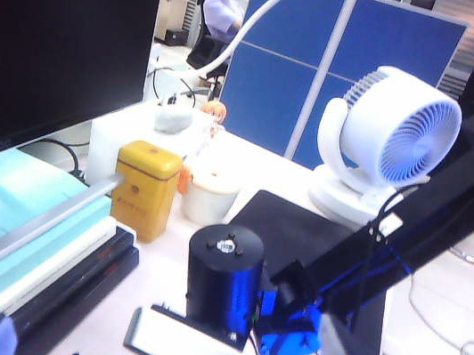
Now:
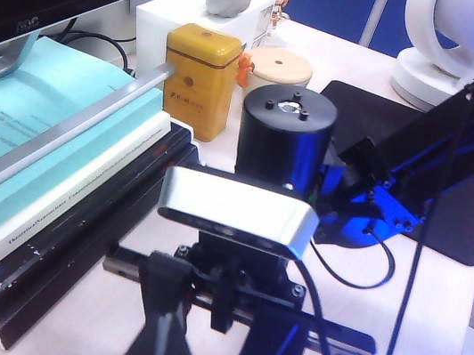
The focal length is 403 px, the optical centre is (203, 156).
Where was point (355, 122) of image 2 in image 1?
[278, 228]
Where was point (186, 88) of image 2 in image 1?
[132, 195]
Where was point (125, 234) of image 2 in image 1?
[66, 334]
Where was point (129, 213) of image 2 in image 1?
[70, 316]
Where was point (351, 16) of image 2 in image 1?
[281, 123]
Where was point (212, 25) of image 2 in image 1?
[158, 140]
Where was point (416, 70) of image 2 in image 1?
[328, 184]
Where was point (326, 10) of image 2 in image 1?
[259, 116]
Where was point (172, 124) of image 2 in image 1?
[117, 228]
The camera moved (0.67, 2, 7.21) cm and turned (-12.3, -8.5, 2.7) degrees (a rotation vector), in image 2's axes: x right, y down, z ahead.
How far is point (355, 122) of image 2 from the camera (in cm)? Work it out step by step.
Match in image 1: (278, 228)
Lens distortion: small
Corrected for the turn = (278, 228) rotated by (12.3, 8.5, -2.7) degrees = (342, 137)
Shift in y = 137 - 122 = 15 px
Pixels from centre = 137 - 156 = -19 px
Depth = (focal length × move down - pixels from centre × move ahead) / shift = (403 × 2 - (-19) × 7.21) / 15 = (806 - (-136.99)) / 15 = 942.99 / 15 = 62.9 cm
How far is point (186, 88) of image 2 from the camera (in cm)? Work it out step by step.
Match in image 1: (132, 195)
Lens distortion: small
Corrected for the turn = (132, 195) rotated by (12.3, 8.5, -2.7) degrees = (192, 110)
Shift in y = 110 - 88 = 22 px
Pixels from centre = 110 - 156 = -46 px
Depth = (focal length × move down - pixels from centre × move ahead) / shift = (403 × 2 - (-46) × 7.21) / 22 = (806 - (-331.66)) / 22 = 1137.66 / 22 = 51.7 cm
